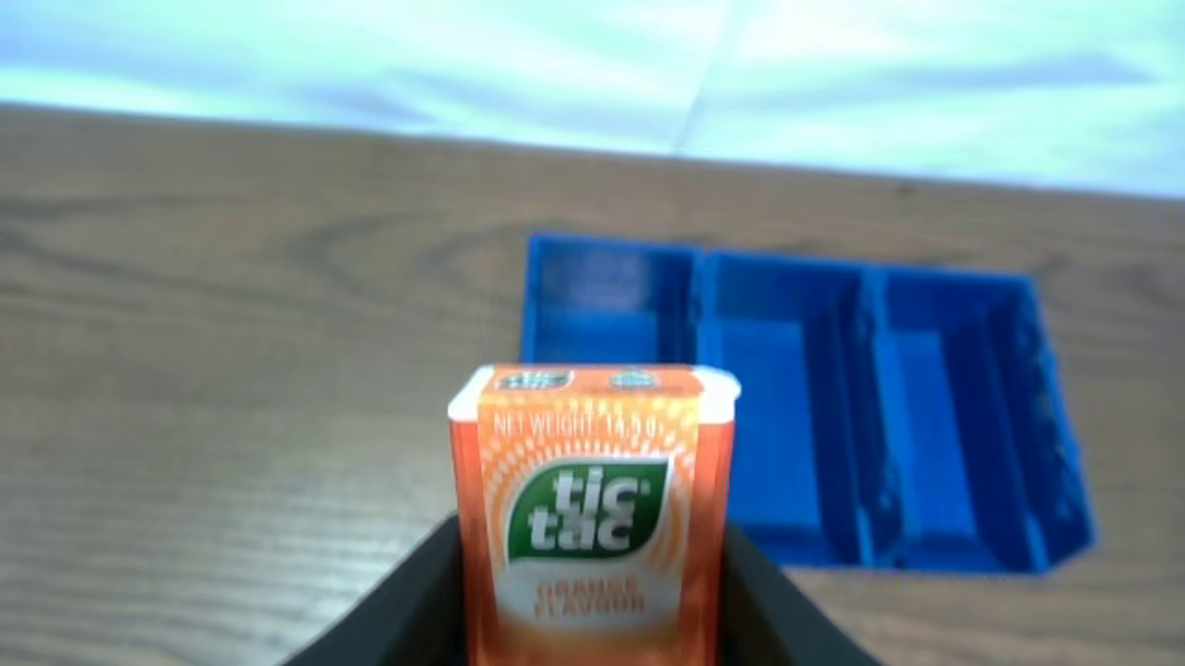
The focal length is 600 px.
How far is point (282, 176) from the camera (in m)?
0.417
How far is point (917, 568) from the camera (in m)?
0.333
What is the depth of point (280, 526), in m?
0.336
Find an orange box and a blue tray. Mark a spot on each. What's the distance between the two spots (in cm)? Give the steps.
Orange box: pixel (589, 443), depth ≈ 7.7 cm
Blue tray: pixel (908, 470), depth ≈ 30.2 cm
Difference in the image plane ≈ 17.4 cm
Depth difference = 30.2 - 7.7 = 22.5 cm
Distance = √(difference in the image plane² + depth difference²) = √(17.4² + 22.5²) = 28.4 cm
